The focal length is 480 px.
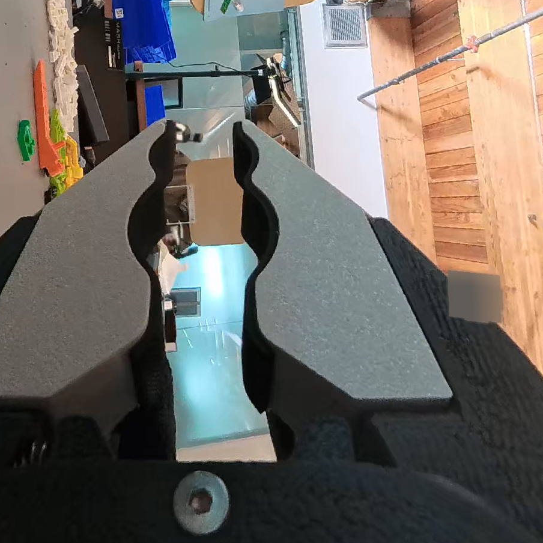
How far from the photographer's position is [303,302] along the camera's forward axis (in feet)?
0.27

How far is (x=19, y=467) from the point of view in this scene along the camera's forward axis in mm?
60

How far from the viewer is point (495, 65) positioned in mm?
3149

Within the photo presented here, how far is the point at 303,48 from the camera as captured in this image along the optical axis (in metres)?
4.08

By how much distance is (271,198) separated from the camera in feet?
0.33

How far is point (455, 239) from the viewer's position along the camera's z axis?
431.5 cm

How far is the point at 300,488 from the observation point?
0.191 ft

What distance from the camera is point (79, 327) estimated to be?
0.07 meters

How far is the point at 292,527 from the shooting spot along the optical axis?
56 millimetres
